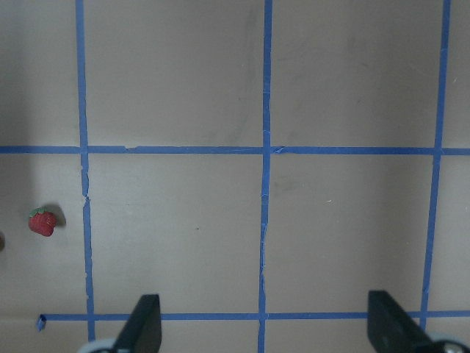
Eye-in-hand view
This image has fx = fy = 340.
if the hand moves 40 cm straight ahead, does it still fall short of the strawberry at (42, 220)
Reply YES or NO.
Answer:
NO
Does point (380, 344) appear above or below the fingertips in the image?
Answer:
below
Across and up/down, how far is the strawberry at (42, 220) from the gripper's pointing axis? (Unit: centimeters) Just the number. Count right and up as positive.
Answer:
(-26.1, -2.6)
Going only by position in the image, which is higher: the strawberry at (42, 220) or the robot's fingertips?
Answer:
the strawberry at (42, 220)
